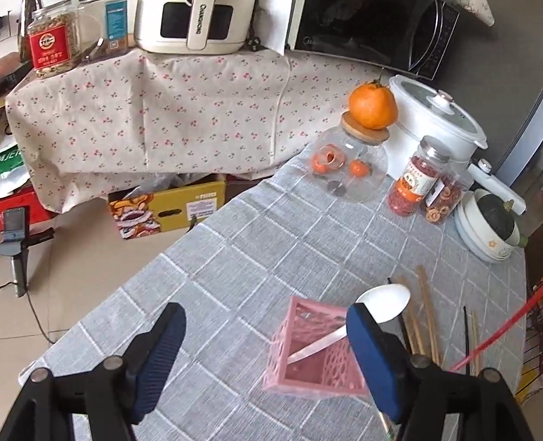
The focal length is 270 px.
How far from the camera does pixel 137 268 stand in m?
0.579

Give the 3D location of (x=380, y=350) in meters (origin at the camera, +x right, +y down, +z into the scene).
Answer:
(0.037, 0.043, 0.079)

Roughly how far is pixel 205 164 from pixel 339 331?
1.560ft

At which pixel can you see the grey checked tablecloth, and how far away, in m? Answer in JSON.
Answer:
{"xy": [233, 260], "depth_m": 0.345}

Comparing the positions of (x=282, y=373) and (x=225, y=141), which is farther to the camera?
(x=225, y=141)

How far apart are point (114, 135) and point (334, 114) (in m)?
0.511

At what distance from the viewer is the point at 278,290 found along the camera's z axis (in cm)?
32.9

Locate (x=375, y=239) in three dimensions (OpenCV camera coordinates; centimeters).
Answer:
(16.6, 2.9, 41.3)

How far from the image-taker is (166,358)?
8.4cm

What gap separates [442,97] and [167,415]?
66.9cm

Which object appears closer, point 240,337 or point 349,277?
point 240,337

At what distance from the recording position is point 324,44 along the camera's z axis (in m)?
0.454

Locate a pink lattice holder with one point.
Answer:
[313,358]

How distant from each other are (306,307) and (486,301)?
1.318 feet

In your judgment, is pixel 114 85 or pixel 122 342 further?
pixel 114 85

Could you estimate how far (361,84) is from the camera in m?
0.601

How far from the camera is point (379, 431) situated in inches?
8.96

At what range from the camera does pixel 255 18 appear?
472 mm

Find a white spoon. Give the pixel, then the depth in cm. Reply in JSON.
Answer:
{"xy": [386, 302], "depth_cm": 19.3}

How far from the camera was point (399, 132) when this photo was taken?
0.453 meters
